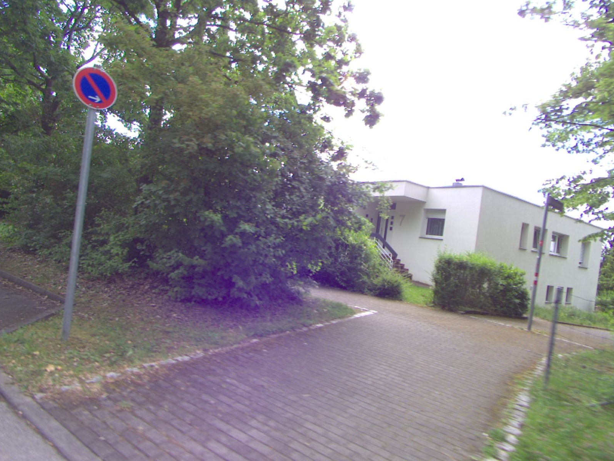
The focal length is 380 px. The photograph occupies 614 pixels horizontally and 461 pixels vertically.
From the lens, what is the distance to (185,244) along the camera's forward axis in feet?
21.0

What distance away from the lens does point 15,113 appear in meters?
16.1

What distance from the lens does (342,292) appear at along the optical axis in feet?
33.9

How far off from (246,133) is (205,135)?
2.10 feet

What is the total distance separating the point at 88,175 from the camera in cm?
858

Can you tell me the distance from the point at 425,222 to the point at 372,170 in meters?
9.48

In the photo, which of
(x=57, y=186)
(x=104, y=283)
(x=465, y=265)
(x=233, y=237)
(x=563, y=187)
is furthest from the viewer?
(x=563, y=187)

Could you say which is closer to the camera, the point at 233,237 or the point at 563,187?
the point at 233,237

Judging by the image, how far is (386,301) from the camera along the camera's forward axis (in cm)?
966

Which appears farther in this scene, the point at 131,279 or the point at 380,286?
the point at 380,286

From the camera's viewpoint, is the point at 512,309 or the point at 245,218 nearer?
the point at 245,218

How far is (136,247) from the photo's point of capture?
25.9 ft

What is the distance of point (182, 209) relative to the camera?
6.68 metres

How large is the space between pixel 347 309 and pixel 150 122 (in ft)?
16.6

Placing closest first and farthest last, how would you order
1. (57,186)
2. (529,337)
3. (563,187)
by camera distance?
(529,337)
(57,186)
(563,187)

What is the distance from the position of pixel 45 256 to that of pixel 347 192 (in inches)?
268

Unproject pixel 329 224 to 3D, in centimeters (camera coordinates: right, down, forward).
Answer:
(41, -11, 702)

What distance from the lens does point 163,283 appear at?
6.87 metres

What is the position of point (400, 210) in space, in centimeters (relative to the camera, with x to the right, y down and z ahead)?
(436, -88, 1769)

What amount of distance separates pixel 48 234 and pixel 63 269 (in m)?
1.55

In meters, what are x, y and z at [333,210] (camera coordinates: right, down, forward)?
(0.50, -0.36, 7.16)

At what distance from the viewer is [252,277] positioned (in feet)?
18.8

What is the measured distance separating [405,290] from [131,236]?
283 inches
